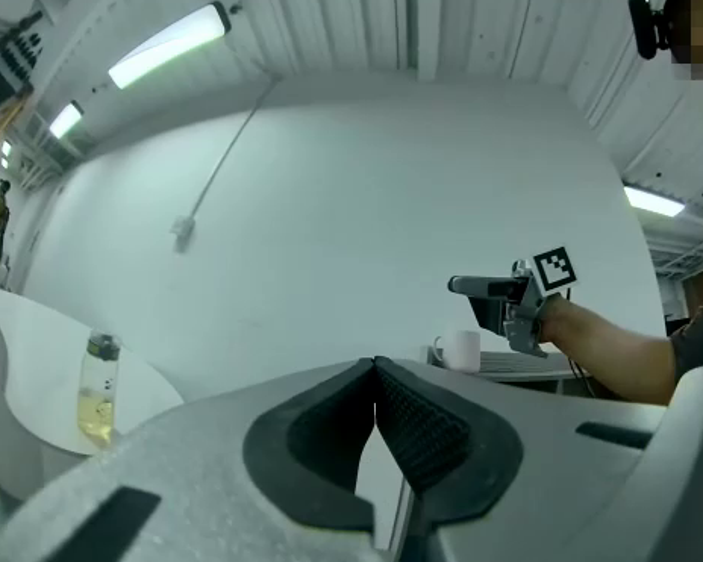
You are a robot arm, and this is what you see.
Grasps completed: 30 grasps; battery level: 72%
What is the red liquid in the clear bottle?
The liquid is yellow, not red; I can't tell what it is.

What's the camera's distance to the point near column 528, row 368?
45.0 centimetres

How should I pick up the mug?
Grip its handle and keep it upright.

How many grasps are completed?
30 grasps have been completed.

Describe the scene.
A gripper with dark fingers is in the foreground, facing a large plain white wall. To the left, a clear bottle with yellowish liquid stands by a white surface, and to the right an arm holds a device with a square black-and-white marker near a mug. Bright lights hang from a white ridged ceiling.

